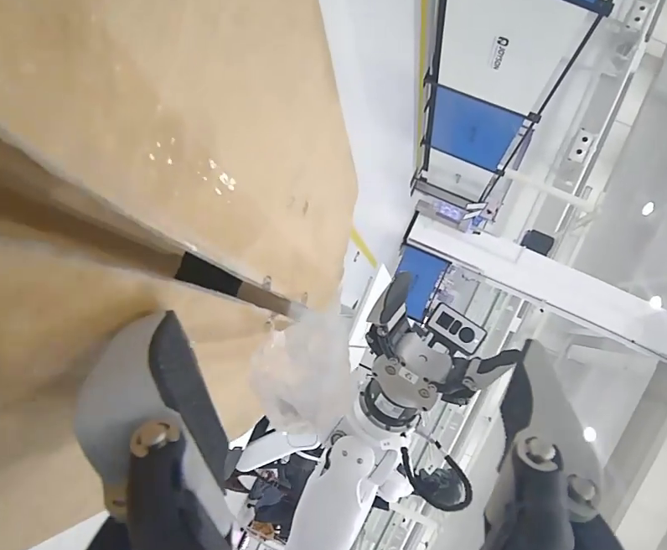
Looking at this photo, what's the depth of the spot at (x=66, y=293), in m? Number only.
0.1
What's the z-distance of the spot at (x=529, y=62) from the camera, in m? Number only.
3.0
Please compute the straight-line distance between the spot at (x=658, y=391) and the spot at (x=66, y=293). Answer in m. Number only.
6.2
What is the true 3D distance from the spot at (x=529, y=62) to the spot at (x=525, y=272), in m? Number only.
3.0
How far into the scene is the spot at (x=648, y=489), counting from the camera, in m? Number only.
4.1
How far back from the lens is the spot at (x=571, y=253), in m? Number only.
5.6
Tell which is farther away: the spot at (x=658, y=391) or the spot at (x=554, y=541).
spot at (x=658, y=391)
